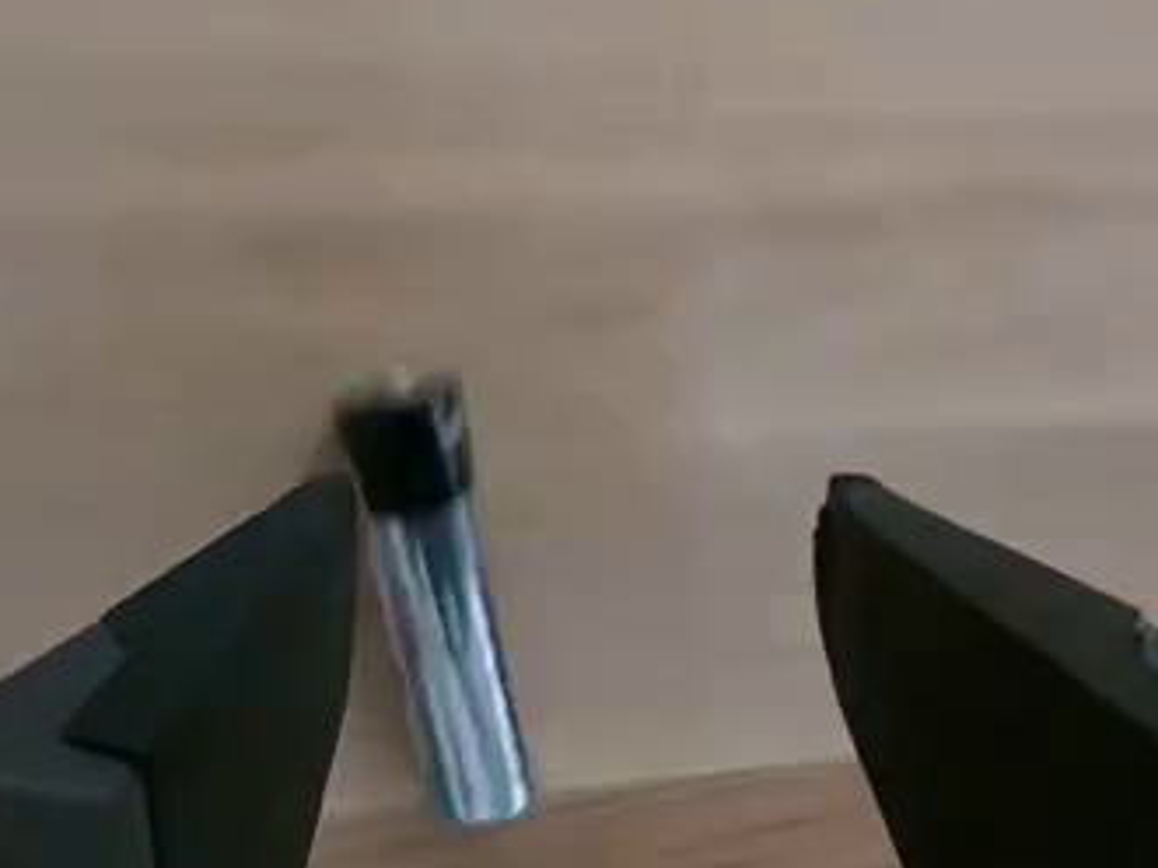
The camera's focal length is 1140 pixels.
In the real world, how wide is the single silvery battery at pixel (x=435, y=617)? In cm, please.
1.2 cm
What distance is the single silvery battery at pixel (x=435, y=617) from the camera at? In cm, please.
13.5 cm
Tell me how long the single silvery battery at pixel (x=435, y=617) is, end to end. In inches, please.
2.2 in
